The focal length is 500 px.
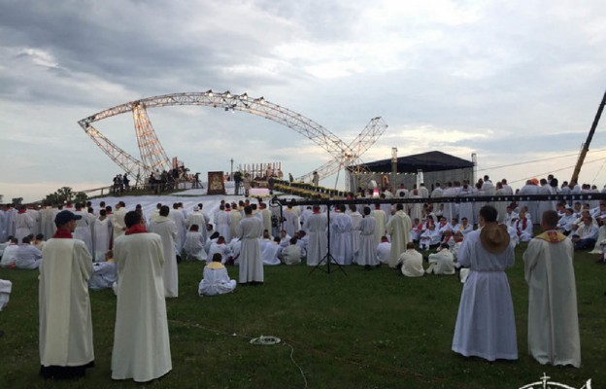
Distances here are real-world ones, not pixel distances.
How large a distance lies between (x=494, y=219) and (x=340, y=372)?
2853 mm

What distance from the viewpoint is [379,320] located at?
28.4 ft

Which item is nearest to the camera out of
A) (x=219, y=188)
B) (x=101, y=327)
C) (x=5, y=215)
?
(x=101, y=327)

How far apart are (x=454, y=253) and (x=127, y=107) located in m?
37.5

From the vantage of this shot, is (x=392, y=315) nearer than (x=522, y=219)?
Yes

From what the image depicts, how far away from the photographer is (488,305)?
659 cm

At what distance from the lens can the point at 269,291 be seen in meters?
11.4

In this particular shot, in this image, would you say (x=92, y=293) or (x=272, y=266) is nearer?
(x=92, y=293)

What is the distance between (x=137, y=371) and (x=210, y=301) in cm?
451

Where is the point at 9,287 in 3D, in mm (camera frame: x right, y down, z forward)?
(-5060, 1597, 8570)

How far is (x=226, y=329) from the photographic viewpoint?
27.2 feet

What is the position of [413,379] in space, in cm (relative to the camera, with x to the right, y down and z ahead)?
(133, 223, 600)

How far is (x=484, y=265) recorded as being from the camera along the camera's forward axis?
21.9 ft

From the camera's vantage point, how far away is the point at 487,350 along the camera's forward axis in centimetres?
659

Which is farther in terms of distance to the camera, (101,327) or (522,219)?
(522,219)

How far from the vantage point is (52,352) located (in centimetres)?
602

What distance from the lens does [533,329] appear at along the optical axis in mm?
6680

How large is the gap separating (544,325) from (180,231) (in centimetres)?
1480

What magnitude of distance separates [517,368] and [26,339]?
7214mm

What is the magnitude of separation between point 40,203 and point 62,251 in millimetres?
27490

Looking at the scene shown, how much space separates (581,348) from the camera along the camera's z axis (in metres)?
7.09

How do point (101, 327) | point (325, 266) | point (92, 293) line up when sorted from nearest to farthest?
point (101, 327) → point (92, 293) → point (325, 266)

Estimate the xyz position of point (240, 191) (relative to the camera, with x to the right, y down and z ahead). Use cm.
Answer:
(-457, -25, 3631)
